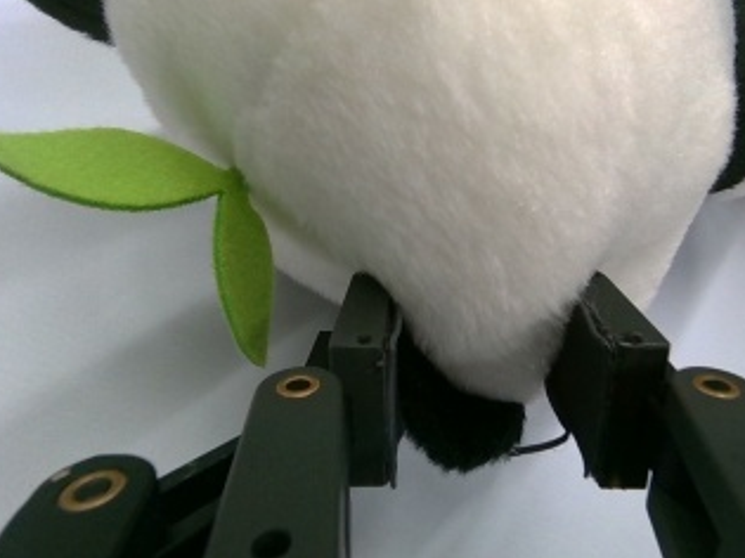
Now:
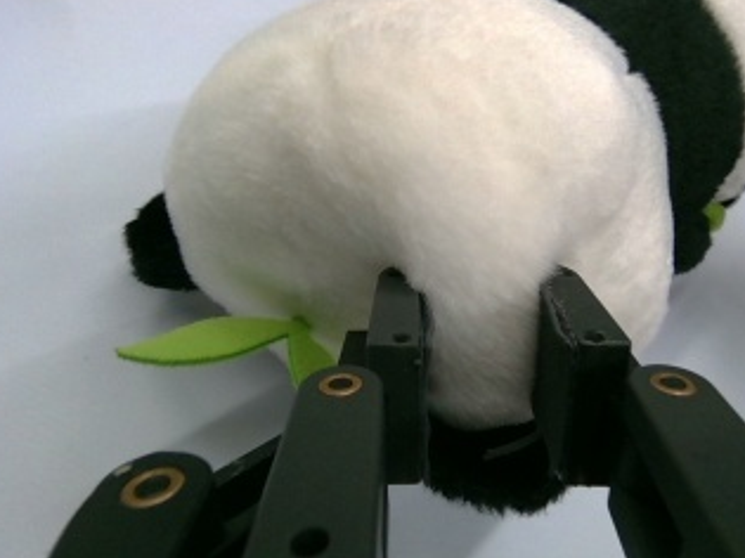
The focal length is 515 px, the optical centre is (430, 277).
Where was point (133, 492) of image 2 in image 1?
on the gripper
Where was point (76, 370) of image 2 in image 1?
out of view
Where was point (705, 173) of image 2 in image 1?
moved
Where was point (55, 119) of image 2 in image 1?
out of view
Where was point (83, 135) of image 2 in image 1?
out of view
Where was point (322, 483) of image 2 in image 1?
on the gripper
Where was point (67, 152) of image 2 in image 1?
out of view
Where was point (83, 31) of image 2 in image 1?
out of view
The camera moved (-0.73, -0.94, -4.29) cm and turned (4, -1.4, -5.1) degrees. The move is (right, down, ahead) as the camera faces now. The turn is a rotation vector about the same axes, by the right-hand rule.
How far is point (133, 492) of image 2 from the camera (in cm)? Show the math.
In image 1: it moves with the camera, so can't triangulate
Depth ~ 5.5 cm
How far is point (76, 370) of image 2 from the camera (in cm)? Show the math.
In image 1: out of view, so can't triangulate
Depth ~ 13.9 cm
